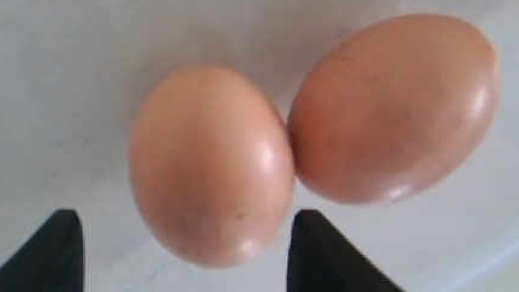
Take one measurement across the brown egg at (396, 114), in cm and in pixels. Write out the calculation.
Real size ≈ 4.4 cm
Endpoints: (379, 23), (412, 194)
Size in pixels = sqrt((412 - 379)^2 + (194 - 23)^2) = 174 px
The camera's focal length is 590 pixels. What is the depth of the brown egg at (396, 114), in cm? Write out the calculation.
Depth = focal length * real size / size in pixels = 590 * 4.4 / 174 = 14.9 cm
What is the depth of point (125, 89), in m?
0.17
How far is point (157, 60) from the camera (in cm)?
16.9
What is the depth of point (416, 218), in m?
0.22
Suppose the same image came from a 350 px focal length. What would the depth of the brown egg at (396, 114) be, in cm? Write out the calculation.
Depth = focal length * real size / size in pixels = 350 * 4.4 / 174 = 8.9 cm
